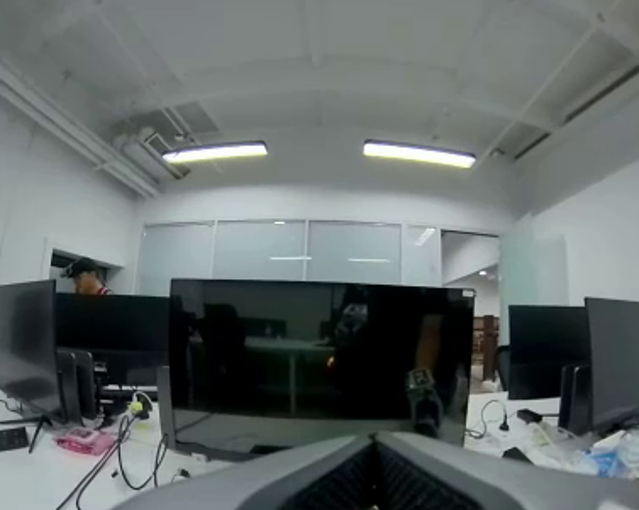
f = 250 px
Q: Estimate the distance from the camera to the surface at 426,100. Measure in cm. No need to be exact.
A: 264 cm.
Q: What's the camera depth reading for the wide black monitor screen located at 319,365 in cm? No need to be exact.
A: 43 cm.
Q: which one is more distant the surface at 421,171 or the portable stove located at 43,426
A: Not in frame.
Q: Need depth of the surface at 505,265 from the camera. Measure in cm. No need to be exact.
A: 269 cm.
